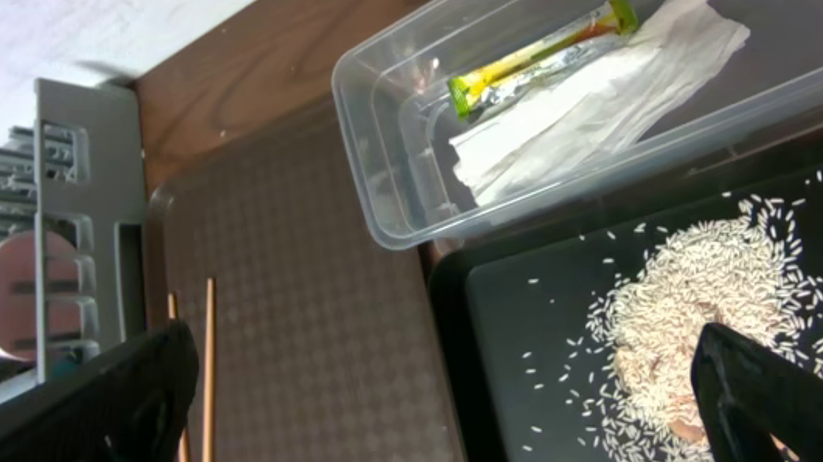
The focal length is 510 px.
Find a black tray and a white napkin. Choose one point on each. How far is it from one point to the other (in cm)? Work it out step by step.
Black tray: pixel (499, 321), depth ~ 35.5 cm
White napkin: pixel (578, 120), depth ~ 34.1 cm
Offset in the image plane ~ 15.0 cm
Depth offset = 35.5 - 34.1 = 1.4 cm
Distance = sqrt(offset in the image plane**2 + depth offset**2) = sqrt(15.0**2 + 1.4**2) = 15.1 cm
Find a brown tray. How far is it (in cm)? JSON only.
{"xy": [329, 394], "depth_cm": 39.7}
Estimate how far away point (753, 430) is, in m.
0.085
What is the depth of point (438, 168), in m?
0.385
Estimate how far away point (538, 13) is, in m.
0.361
